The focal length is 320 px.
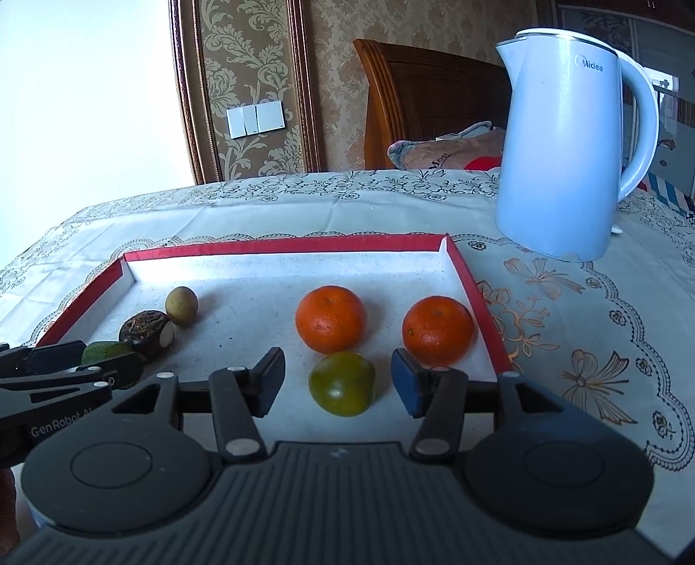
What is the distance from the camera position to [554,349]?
0.583 feet

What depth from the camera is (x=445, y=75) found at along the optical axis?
3.807 feet

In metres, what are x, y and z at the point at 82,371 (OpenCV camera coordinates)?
(-0.132, 0.050, 0.124)

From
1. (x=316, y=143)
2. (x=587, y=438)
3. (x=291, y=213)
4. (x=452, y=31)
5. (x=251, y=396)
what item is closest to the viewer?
(x=587, y=438)

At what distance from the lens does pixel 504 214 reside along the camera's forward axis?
318mm

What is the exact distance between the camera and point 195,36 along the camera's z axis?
63.4cm

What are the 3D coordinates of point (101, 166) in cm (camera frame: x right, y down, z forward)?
(-66.9, -30.8, 70.0)

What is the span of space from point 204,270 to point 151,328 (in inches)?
3.65

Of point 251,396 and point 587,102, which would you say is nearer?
point 251,396

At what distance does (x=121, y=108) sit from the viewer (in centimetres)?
65.4

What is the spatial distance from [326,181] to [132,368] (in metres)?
0.424

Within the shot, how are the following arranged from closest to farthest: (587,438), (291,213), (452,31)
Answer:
(587,438)
(291,213)
(452,31)

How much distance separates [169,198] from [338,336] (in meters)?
0.527

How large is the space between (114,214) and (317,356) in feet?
1.847

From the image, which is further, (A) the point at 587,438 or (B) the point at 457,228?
(B) the point at 457,228

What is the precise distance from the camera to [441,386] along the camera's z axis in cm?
8.2

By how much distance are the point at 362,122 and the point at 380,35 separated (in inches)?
15.16

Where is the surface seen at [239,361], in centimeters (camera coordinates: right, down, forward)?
(-6.3, 5.6, 19.8)

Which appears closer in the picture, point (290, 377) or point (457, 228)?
point (290, 377)

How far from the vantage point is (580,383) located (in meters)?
0.150

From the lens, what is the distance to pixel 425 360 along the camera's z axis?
175 mm

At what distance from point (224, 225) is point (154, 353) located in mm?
236

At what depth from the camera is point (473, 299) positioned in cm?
19.0
